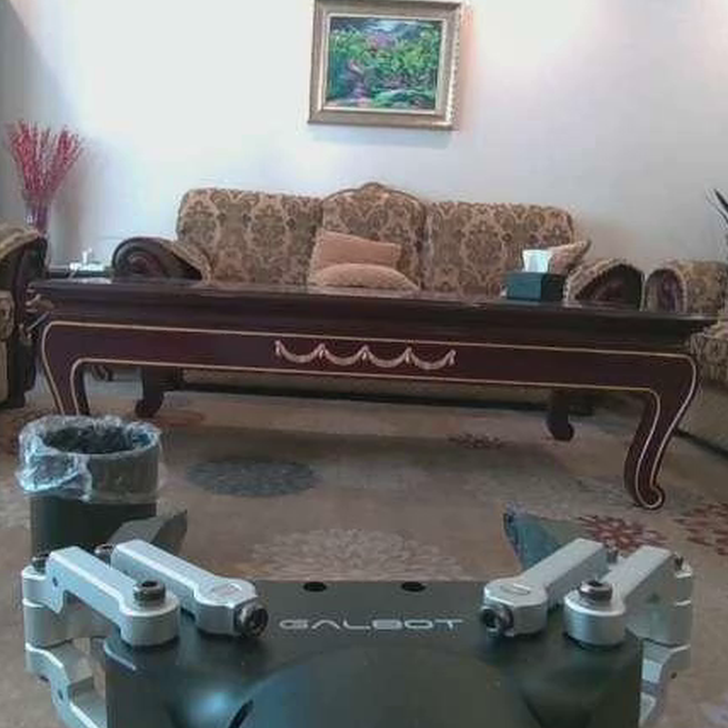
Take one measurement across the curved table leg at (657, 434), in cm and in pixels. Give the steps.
Real size ≈ 39.3 cm
Edge pixels: (638, 504), (679, 358)
Size in pixels = √((679 − 638)² + (504 − 358)²) = 152 px
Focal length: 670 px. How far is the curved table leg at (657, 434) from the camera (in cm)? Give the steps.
Distance = focal length × real size / size in pixels = 670 × 39.3 / 152 = 173.2 cm
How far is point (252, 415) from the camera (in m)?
2.600
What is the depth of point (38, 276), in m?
2.433
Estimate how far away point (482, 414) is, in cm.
280.3
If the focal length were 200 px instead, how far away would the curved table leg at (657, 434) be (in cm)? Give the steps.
Distance = focal length × real size / size in pixels = 200 × 39.3 / 152 = 51.7 cm
